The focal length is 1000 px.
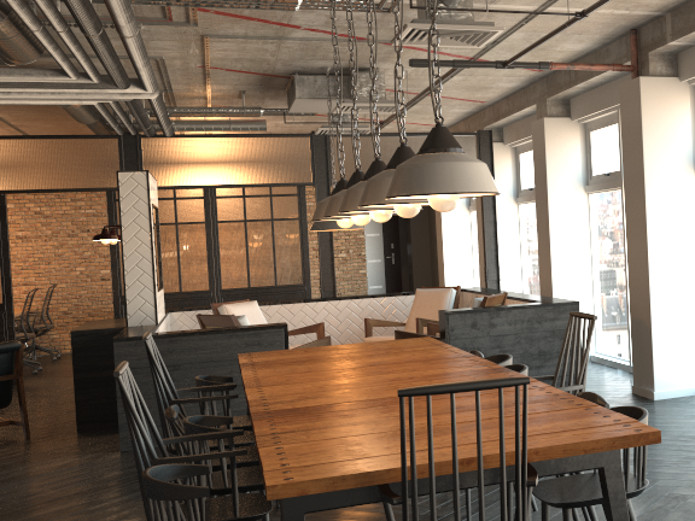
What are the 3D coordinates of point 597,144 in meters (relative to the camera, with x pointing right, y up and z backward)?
(2.59, 1.25, -10.50)

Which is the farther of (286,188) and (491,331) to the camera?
(286,188)

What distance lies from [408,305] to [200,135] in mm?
2972

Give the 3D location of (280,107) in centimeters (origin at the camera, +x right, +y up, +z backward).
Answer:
(-74, 184, -1297)

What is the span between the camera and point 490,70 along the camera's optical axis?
10.2 meters

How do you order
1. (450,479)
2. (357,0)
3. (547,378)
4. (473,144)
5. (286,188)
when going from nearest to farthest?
(450,479)
(547,378)
(357,0)
(473,144)
(286,188)

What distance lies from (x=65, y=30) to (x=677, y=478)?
4.36 m

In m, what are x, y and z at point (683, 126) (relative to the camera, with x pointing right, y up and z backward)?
(2.70, 1.12, -7.95)

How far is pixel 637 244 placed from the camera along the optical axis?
8.13m

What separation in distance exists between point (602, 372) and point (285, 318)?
3632 mm

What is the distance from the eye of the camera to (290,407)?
4.21 meters

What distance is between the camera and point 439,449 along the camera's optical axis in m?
3.08

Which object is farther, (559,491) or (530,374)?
(530,374)

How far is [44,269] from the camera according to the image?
1683cm

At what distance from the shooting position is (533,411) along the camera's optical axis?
11.6ft

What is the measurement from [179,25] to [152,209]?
6.25ft

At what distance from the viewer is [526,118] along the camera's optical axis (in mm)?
12412

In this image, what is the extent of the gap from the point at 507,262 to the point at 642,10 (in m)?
6.42

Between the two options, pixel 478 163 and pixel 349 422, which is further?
pixel 349 422

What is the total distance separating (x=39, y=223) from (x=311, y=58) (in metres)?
8.35

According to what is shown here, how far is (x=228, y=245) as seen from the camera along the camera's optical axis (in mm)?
13391

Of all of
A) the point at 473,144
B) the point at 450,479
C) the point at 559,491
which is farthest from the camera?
the point at 473,144

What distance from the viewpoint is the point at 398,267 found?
19944 millimetres
